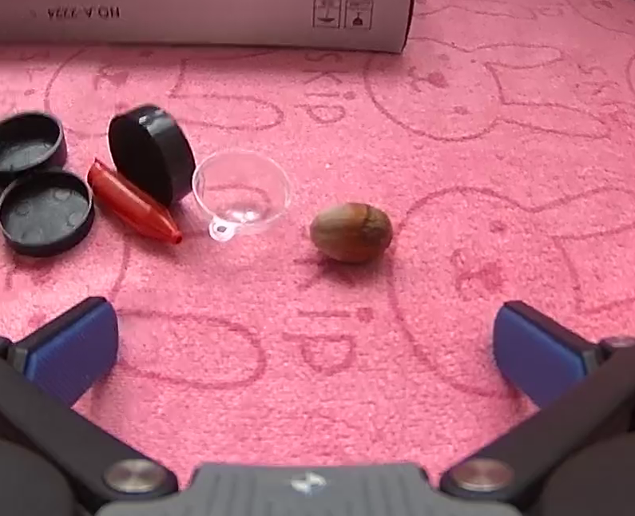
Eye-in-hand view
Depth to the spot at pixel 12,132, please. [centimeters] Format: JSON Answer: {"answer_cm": 20.3}
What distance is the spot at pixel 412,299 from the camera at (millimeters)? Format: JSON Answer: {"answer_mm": 173}
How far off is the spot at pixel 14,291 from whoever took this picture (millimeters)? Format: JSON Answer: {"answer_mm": 167}
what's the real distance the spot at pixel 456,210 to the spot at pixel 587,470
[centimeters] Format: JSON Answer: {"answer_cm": 14.5}
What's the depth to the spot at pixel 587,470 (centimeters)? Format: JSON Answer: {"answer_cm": 5.8}
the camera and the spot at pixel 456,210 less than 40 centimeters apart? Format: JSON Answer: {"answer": true}
